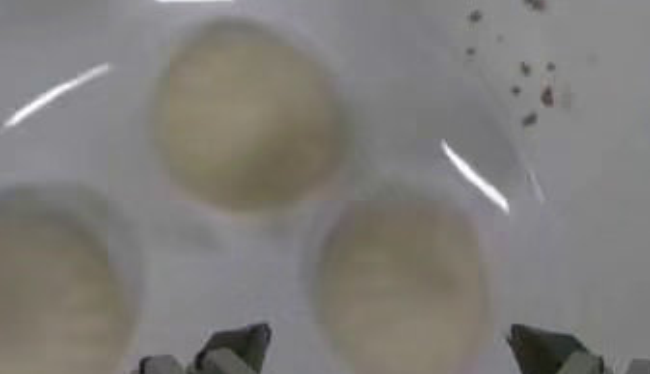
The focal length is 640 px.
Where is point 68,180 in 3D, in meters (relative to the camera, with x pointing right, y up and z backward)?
(-0.108, 0.003, -0.276)

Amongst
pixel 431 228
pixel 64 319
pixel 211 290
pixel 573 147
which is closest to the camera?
pixel 64 319

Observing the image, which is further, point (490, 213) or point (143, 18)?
point (490, 213)

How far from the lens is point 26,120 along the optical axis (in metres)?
0.27

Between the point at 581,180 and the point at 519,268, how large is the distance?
7.1cm

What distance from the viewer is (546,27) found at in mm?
362

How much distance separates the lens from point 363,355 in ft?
0.98

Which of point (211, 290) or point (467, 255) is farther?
point (467, 255)

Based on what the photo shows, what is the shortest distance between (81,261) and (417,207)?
0.15 meters

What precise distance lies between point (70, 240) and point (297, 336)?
106 millimetres

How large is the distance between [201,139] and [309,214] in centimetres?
6.0

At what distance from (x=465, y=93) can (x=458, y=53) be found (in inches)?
1.33

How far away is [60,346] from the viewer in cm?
26.3

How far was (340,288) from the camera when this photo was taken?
0.30 m

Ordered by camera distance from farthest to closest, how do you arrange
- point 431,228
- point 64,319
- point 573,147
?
1. point 573,147
2. point 431,228
3. point 64,319

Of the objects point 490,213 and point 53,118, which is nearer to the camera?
point 53,118

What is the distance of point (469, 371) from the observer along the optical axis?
1.012 ft

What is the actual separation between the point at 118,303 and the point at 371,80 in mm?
155

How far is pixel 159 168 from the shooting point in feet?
0.94

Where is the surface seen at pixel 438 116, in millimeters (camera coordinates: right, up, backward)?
(58, 35, -320)

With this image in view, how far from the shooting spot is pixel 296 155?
304 millimetres

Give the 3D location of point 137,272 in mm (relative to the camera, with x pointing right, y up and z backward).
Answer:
(-80, -37, -279)

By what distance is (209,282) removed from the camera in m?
0.29
